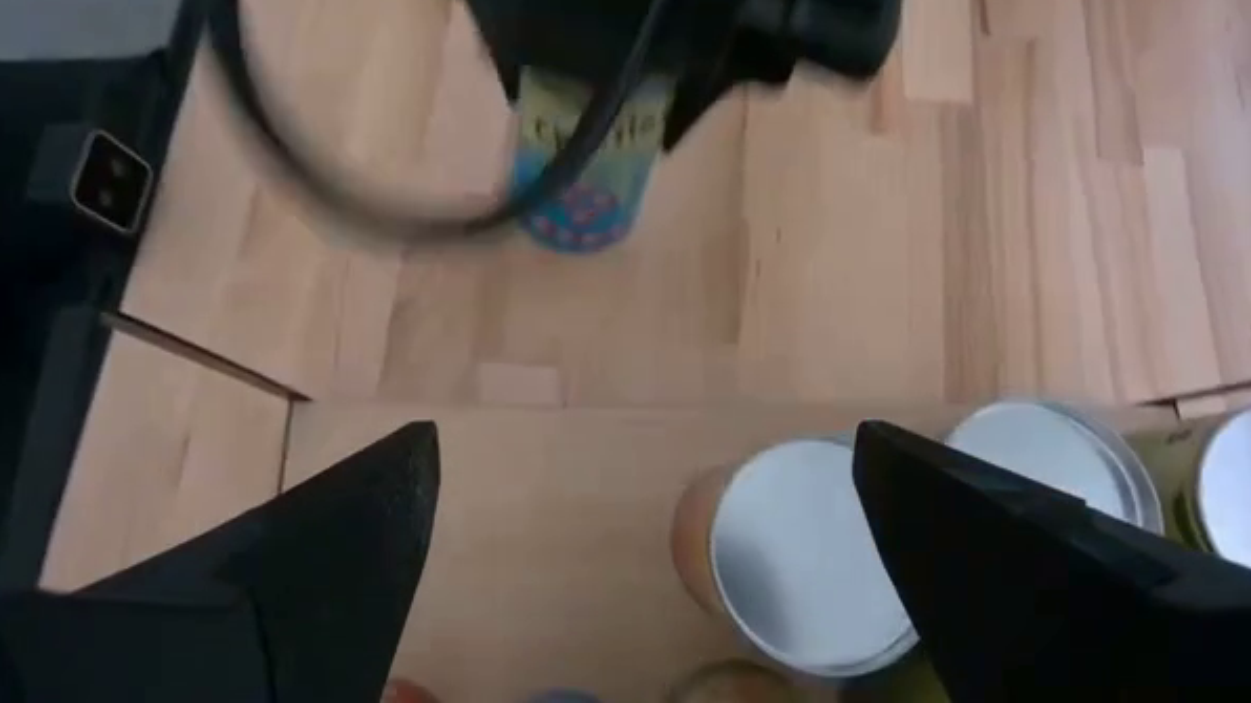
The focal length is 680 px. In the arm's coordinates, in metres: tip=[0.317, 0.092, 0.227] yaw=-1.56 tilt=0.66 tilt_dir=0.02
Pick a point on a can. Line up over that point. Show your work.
Can: pixel (1033, 437)
Where the gripper would land: (621, 506)
Error right in the image ≈ 0.131 m
Error up in the image ≈ 0.017 m
Image right, in the arm's axes = (cos(yaw), sin(yaw)) = (cos(-1.56), sin(-1.56)) = (0.011, -1.000)
Image up, in the arm's axes = (-sin(yaw), cos(yaw)) = (1.000, 0.011)
Move = error right * image right + error up * image up = 0.131 * (0.011, -1.000) + 0.017 * (1.000, 0.011) = (0.018, -0.131) m
Goal = tip + move = (0.317, 0.092) + (0.018, -0.131) = (0.335, -0.039) m
Distance to move = sqrt(0.018^2 + (-0.131)^2) = 0.132 m
Lined up before moving (within 0.02 m)? 0.132 >= 0.02, so no
